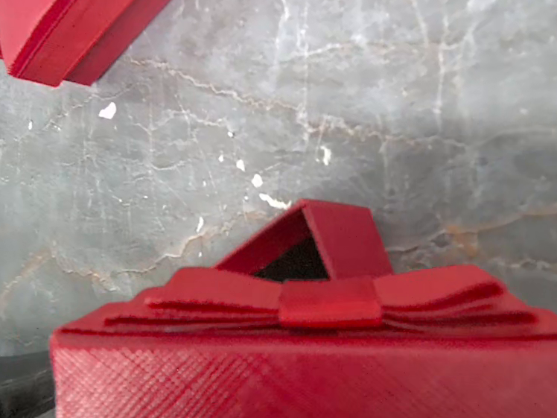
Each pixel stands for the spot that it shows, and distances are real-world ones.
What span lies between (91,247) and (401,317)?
0.181m

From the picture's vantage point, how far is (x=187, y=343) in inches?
2.93

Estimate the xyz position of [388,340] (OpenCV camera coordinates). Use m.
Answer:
(0.016, 0.018, 0.071)

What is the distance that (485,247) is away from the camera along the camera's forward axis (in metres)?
0.120

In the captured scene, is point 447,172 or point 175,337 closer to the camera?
point 175,337

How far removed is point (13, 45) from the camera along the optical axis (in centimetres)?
19.6

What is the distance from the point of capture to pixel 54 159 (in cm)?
24.8

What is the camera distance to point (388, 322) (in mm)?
75

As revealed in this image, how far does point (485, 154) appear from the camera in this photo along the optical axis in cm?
12.1

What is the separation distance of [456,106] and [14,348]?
249 millimetres

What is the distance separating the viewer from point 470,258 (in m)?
0.122

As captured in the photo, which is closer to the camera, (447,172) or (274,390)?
(274,390)

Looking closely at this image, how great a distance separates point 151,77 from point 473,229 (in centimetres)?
13.8

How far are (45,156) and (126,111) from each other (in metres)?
0.064

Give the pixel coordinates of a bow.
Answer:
(329, 299)

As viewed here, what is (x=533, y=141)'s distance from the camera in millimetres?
114

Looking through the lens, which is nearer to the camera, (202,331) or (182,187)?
(202,331)

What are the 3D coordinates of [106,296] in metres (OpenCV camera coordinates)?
(-0.072, 0.036, 0.219)
